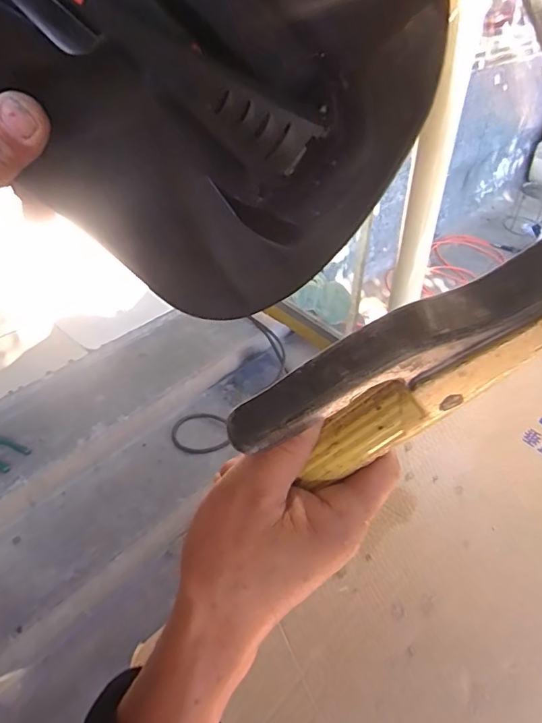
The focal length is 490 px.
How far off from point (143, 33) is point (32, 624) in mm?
1253

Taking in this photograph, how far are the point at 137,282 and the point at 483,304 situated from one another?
188.5cm

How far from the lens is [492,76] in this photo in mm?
374

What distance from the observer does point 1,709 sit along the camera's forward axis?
1123mm

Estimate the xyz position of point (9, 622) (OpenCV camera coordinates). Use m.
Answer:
(-0.554, 0.558, 1.113)

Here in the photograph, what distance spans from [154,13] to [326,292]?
132.9cm

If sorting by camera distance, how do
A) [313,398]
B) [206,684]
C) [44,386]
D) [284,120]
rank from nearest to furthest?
[284,120] → [313,398] → [206,684] → [44,386]

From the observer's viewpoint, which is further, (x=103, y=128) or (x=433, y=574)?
(x=433, y=574)

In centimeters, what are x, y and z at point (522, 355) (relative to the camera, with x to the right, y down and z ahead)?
(11.1, -0.2, 20.8)

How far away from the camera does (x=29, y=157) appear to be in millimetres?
267

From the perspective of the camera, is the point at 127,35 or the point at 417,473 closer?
the point at 127,35

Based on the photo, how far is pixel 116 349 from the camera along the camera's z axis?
1599 mm

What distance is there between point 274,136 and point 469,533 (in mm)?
488

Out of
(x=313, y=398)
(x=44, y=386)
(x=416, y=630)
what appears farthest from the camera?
(x=44, y=386)

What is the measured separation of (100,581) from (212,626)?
1.105 m

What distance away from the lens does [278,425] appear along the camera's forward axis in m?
0.223

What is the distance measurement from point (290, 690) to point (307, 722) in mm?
33

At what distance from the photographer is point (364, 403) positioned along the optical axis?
0.245 meters

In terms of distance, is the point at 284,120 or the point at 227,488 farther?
the point at 227,488

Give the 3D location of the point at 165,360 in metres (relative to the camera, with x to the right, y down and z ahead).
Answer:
(-0.325, -0.003, 1.596)

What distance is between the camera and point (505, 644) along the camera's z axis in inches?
18.35

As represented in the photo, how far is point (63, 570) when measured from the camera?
3.897 feet

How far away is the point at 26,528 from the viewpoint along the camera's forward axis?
1277 millimetres
